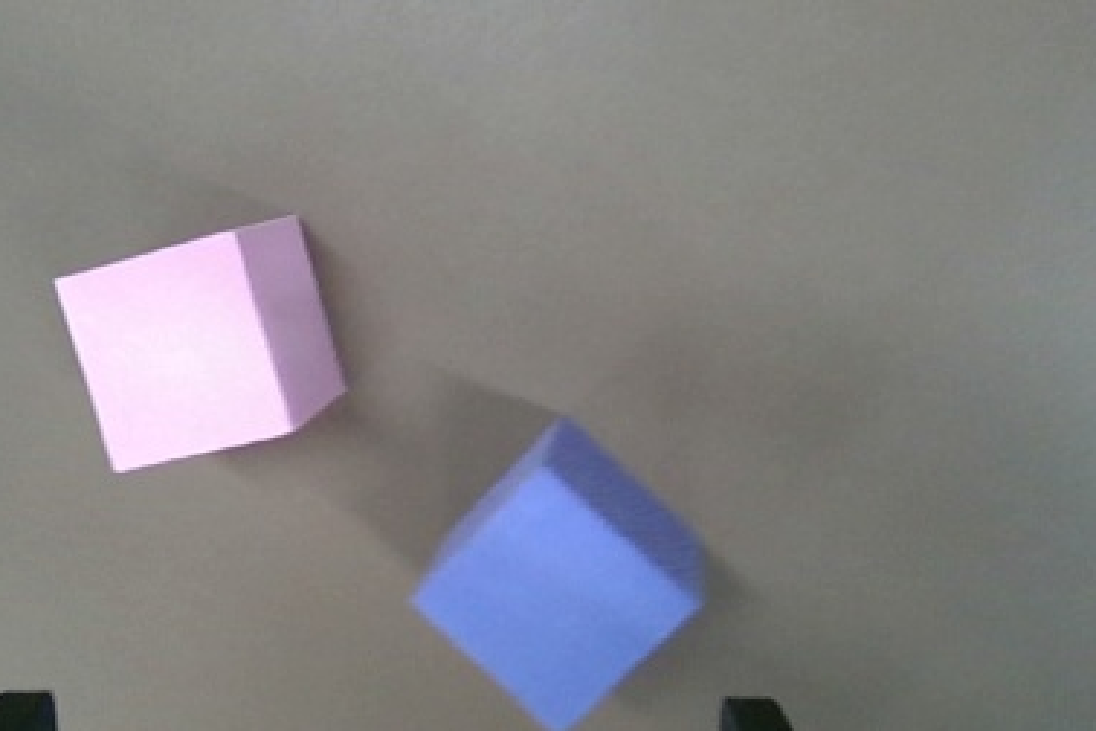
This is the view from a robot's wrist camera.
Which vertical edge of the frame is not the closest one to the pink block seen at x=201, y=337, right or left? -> right
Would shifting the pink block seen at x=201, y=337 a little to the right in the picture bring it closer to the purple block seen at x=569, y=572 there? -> yes
